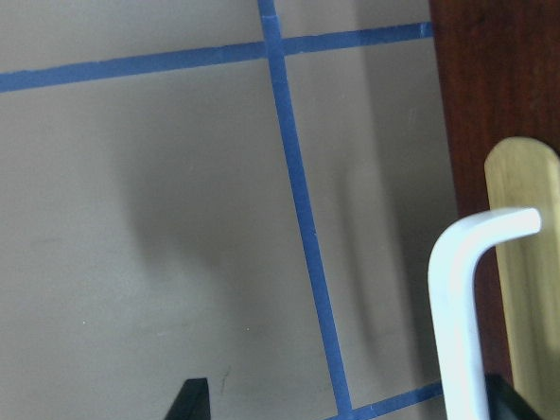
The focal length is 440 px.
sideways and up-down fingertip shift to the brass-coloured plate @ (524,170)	5.6 cm to the right and 7.8 cm up
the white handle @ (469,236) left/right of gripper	right
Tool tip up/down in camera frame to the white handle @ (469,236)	up
